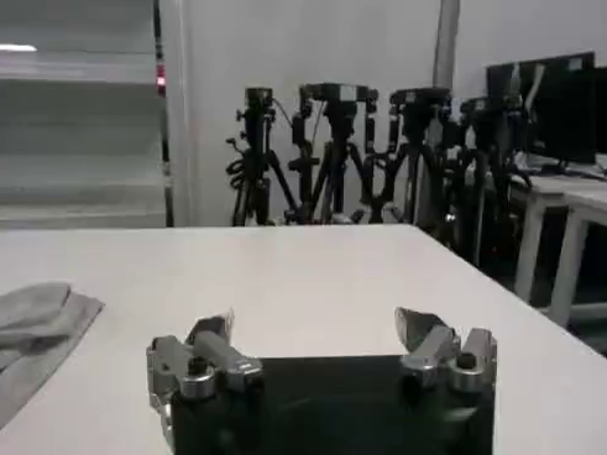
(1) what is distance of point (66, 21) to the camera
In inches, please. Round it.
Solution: approx. 51 in
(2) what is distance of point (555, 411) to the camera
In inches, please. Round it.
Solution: approx. 11 in
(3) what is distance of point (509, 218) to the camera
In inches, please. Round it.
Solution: approx. 51 in
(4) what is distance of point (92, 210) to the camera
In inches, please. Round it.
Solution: approx. 44 in
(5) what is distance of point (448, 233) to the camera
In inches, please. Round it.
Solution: approx. 49 in
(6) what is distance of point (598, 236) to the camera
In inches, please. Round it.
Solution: approx. 80 in
